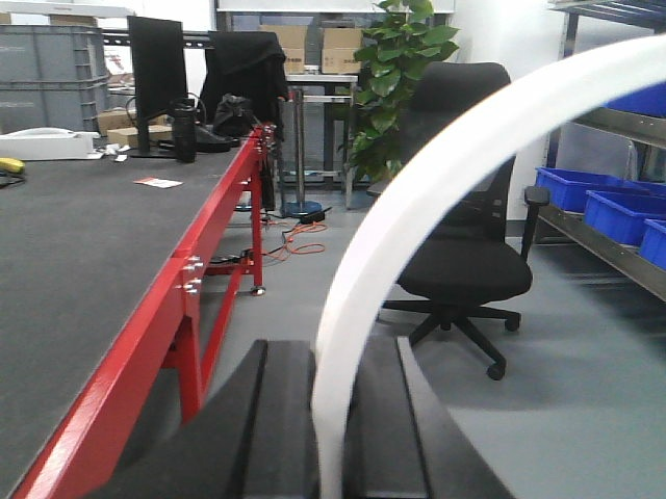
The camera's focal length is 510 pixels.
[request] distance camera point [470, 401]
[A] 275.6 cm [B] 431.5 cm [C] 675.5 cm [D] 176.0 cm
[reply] [D]
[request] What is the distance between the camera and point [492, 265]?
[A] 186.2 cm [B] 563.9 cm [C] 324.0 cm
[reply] [A]
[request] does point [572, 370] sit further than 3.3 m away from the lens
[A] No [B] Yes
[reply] [A]
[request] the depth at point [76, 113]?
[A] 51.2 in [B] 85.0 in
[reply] [B]
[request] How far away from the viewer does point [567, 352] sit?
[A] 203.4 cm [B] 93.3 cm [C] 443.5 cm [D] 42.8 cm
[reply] [A]
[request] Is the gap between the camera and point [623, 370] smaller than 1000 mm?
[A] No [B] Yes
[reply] [A]
